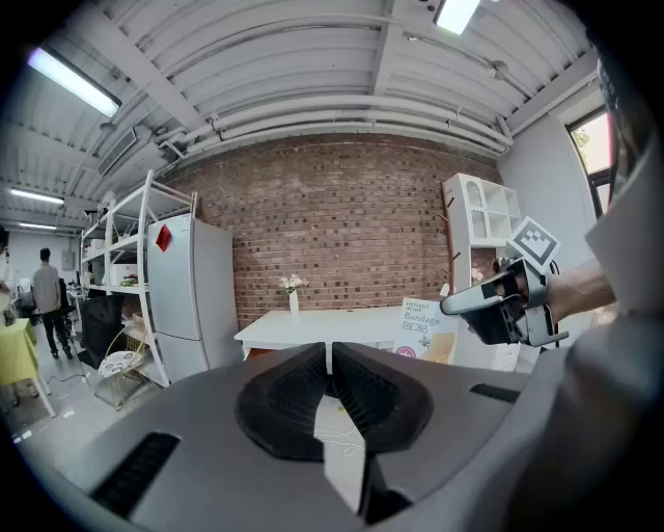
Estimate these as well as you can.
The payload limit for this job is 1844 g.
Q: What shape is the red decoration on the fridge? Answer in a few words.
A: A diamond shape.
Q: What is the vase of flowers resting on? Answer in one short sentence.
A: The vase of flowers is on the white table.
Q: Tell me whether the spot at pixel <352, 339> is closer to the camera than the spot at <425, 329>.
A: no
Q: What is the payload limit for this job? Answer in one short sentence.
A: The payload limit is 1844 g.
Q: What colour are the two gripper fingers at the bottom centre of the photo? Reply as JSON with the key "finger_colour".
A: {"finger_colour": "black"}
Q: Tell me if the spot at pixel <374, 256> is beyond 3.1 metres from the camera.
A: no
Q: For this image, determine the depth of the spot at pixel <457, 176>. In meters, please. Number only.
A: 1.08
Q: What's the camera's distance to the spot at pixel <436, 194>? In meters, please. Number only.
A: 1.42
